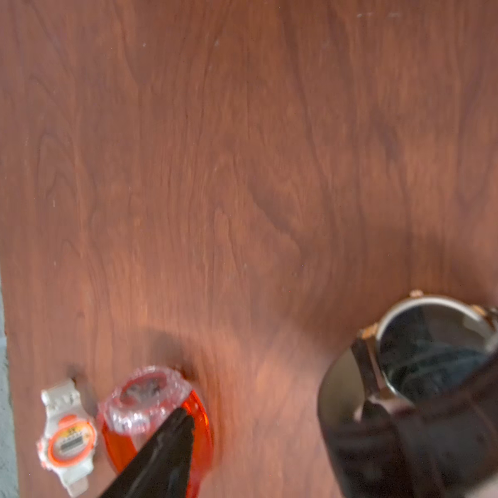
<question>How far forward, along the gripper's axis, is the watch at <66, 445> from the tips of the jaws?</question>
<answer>5.2 cm</answer>
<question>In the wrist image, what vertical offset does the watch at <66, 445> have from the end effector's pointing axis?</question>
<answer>10.6 cm down</answer>
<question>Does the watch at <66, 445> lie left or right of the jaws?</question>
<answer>left</answer>
